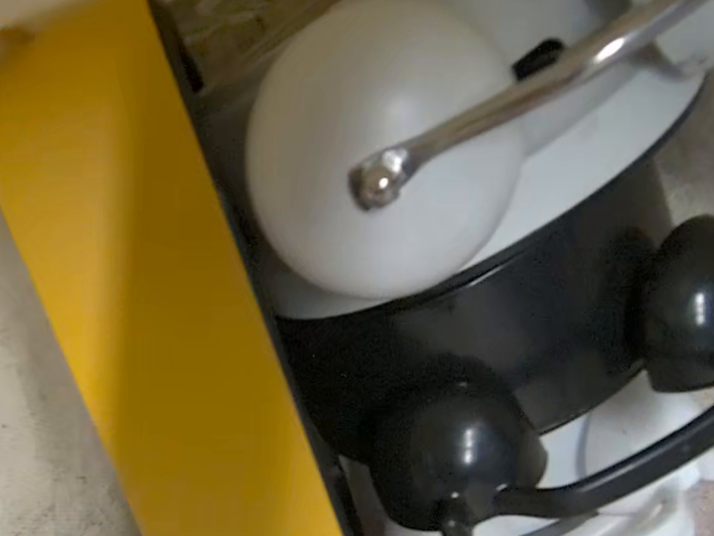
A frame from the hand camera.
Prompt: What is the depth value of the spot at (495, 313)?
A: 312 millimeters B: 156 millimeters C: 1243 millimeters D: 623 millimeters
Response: B

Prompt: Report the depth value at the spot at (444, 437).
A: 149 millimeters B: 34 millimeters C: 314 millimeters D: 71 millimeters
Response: A

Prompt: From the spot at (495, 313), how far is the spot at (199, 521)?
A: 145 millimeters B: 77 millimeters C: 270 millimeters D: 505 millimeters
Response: B

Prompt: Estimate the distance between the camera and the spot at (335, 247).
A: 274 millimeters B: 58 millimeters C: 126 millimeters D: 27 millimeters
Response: C

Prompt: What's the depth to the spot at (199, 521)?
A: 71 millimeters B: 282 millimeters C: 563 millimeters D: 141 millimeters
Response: D

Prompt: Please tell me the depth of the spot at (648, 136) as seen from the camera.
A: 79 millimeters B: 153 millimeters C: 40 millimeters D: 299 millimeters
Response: B

